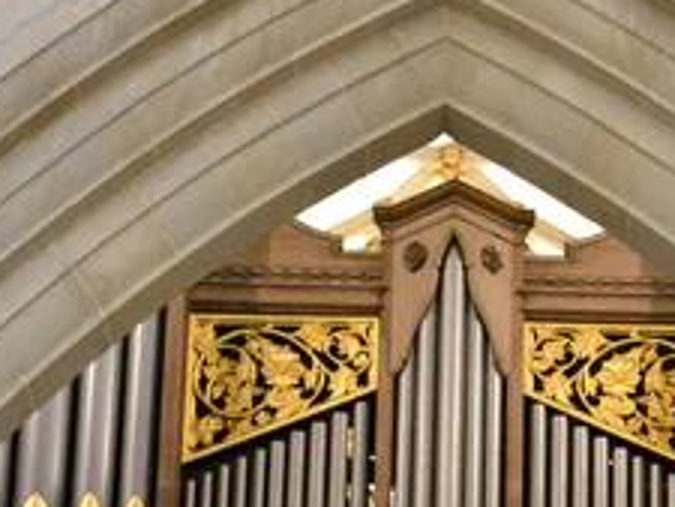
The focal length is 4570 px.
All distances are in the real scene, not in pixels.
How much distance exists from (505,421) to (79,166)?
3637 mm

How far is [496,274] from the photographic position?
1443 cm

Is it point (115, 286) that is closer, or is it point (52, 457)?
point (115, 286)

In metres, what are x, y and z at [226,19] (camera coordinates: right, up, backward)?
(-0.27, 0.57, -11.09)

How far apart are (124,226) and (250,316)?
347 centimetres

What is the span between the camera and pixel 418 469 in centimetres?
1416

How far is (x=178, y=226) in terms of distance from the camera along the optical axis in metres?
10.9

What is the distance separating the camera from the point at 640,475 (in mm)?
14179

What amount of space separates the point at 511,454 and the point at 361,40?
10.8 feet

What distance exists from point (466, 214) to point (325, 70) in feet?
11.2

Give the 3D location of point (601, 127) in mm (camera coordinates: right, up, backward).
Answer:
(637, 304, -11016)

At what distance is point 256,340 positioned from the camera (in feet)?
47.2

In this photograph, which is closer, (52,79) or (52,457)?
(52,79)

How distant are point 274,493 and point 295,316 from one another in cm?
60

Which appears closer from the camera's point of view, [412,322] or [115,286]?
[115,286]

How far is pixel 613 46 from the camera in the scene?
11.0 meters

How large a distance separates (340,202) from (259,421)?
5.10 meters

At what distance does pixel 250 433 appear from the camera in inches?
562

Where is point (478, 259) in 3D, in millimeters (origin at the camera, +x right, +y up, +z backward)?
(445, -19, -14428)

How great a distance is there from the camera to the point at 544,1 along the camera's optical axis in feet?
36.5

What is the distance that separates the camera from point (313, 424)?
1432 centimetres
